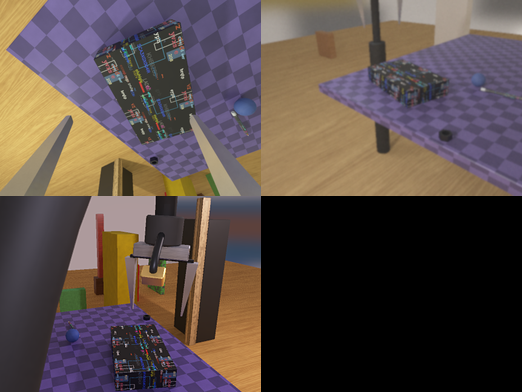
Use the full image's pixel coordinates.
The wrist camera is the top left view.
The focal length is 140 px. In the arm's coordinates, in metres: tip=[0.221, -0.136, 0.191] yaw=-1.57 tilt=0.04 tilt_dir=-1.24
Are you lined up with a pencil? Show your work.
Pencil: at (239, 122)
Spot straight below the gripper: (127, 63)
Gap right in the image ≈ 0.307 m
Gap up in the image ≈ -0.192 m
Image right, in the arm's axes = (cos(yaw), sin(yaw)) = (cos(-1.57), sin(-1.57)) = (0.001, -1.000)
Image up, in the arm's axes = (-sin(yaw), cos(yaw)) = (1.000, 0.001)
Move = gap right · image right + gap up · image up = 0.307 · (0.001, -1.000) + (-0.192) · (1.000, 0.001) = (-0.192, -0.307) m
New position = tip + move = (0.221, -0.136) + (-0.192, -0.307) = (0.029, -0.443) m
Length of the move = √((-0.192)² + (-0.307)²) = 0.362 m
Lined up (within 0.02 m)? 0.362 ≥ 0.02, so no
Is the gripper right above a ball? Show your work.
Ball: at (245, 106)
Spot straight below the gripper: (127, 63)
Gap right in the image ≈ 0.266 m
Gap up in the image ≈ -0.114 m
Image right, in the arm's axes = (cos(yaw), sin(yaw)) = (cos(-1.57), sin(-1.57)) = (0.001, -1.000)
Image up, in the arm's axes = (-sin(yaw), cos(yaw)) = (1.000, 0.001)
Move = gap right · image right + gap up · image up = 0.266 · (0.001, -1.000) + (-0.114) · (1.000, 0.001) = (-0.114, -0.266) m
New position = tip + move = (0.221, -0.136) + (-0.114, -0.266) = (0.107, -0.402) m
Length of the move = √((-0.114)² + (-0.266)²) = 0.289 m
Lined up (within 0.02 m)? 0.289 ≥ 0.02, so no
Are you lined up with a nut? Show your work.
Nut: at (153, 160)
Spot straight below the gripper: (127, 63)
Gap right in the image ≈ 0.082 m
Gap up in the image ≈ -0.351 m
Image right, in the arm's axes = (cos(yaw), sin(yaw)) = (cos(-1.57), sin(-1.57)) = (0.001, -1.000)
Image up, in the arm's axes = (-sin(yaw), cos(yaw)) = (1.000, 0.001)
Move = gap right · image right + gap up · image up = 0.082 · (0.001, -1.000) + (-0.351) · (1.000, 0.001) = (-0.351, -0.082) m
New position = tip + move = (0.221, -0.136) + (-0.351, -0.082) = (-0.130, -0.218) m
Length of the move = √((-0.351)² + (-0.082)²) = 0.360 m
Lined up (within 0.02 m)? 0.360 ≥ 0.02, so no
